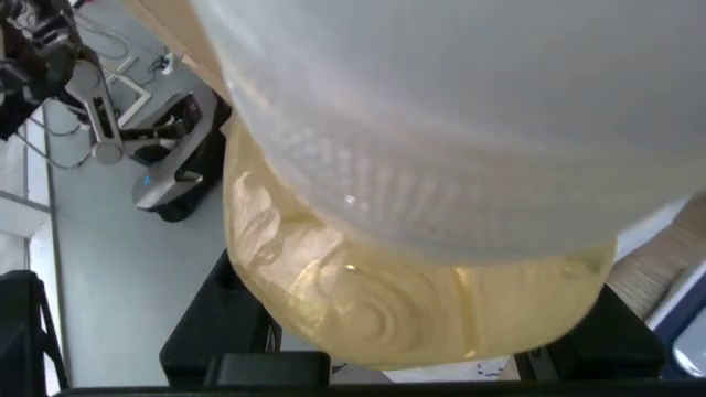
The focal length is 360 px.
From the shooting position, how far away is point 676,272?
27.5 cm

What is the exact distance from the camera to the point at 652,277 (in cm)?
28.0

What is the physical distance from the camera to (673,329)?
217mm

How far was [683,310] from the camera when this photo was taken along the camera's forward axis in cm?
21.7

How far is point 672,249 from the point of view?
0.28 metres

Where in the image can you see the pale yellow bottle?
(419, 254)

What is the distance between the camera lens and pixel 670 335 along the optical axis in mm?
217
